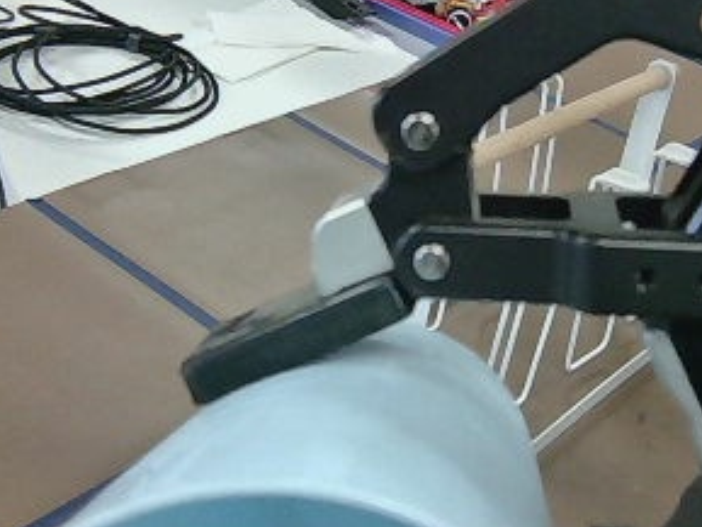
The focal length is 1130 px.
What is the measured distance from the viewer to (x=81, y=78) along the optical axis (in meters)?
1.076

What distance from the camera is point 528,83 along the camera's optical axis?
155 millimetres

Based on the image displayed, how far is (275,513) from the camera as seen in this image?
0.657ft

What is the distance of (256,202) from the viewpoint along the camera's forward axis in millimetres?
809

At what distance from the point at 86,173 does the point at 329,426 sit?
82.7cm

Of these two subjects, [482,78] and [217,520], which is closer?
[482,78]

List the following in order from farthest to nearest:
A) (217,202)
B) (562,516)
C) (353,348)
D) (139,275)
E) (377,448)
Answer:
(217,202)
(139,275)
(562,516)
(353,348)
(377,448)

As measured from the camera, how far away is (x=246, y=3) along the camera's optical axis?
1.294 meters

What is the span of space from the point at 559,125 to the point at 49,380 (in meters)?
0.306

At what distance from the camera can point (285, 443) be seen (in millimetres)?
146

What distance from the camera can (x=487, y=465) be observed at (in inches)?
6.33

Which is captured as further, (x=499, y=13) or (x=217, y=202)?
(x=217, y=202)

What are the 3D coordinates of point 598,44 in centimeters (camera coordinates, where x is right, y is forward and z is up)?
(3.4, 15.2, 3.0)

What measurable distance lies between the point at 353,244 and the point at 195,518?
6.0cm

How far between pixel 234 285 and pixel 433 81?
574mm

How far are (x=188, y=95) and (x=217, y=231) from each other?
34.9 centimetres

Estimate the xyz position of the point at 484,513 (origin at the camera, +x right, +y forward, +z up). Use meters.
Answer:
(0.017, 0.145, -0.032)

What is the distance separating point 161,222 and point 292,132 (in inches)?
6.75

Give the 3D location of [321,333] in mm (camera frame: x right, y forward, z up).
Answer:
(-4, 168, -10)

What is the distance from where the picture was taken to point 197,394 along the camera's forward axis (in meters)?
0.175

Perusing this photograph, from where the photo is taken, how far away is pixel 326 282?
17.0cm

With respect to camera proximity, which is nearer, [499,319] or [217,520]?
[217,520]

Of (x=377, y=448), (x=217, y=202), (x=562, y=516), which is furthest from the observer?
(x=217, y=202)
